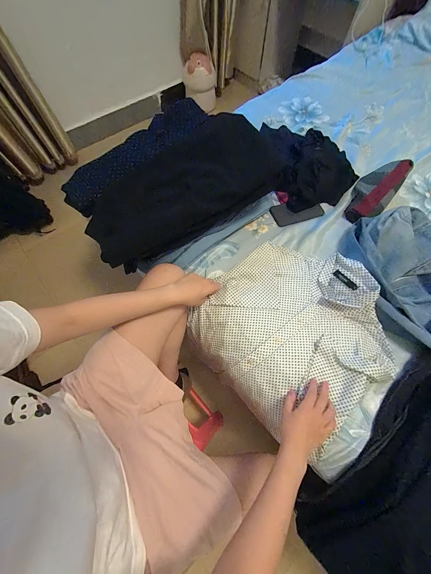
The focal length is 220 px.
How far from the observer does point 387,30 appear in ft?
3.73

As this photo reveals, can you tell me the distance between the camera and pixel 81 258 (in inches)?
55.05

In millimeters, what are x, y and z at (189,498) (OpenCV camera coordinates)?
(-47, 389, 396)

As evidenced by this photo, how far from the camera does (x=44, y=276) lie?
1370 millimetres

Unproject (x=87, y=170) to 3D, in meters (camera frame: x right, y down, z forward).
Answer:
(-0.362, -0.330, 0.608)

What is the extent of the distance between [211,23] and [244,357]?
2.18 m

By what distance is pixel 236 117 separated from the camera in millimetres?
577

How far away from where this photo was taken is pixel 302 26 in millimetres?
1650

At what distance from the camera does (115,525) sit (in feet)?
1.02

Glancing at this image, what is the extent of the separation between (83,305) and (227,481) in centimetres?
44.6

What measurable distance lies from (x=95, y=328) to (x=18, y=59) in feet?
3.80

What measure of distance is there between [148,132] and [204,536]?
933 mm

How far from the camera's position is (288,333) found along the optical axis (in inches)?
20.51

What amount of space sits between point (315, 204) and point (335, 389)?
551 millimetres

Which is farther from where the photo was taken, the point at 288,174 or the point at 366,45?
the point at 366,45

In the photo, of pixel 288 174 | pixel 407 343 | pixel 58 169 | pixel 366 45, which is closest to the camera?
pixel 407 343

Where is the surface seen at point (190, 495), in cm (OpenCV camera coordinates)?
(-4.7, 38.7, 39.9)

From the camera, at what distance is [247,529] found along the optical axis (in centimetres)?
30.6

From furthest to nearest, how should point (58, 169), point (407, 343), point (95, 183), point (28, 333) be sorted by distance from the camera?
1. point (58, 169)
2. point (95, 183)
3. point (407, 343)
4. point (28, 333)

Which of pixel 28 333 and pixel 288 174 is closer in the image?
pixel 28 333

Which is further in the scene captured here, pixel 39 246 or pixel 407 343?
pixel 39 246

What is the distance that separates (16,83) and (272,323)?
1.43 meters

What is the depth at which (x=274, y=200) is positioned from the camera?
68.3 centimetres
